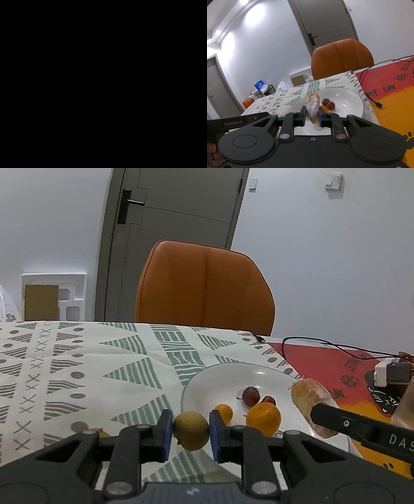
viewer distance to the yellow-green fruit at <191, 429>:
5 in
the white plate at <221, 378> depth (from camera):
12 in
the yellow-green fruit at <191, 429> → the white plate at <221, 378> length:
7 in
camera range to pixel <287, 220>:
45 in
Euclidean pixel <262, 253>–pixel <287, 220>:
10 in
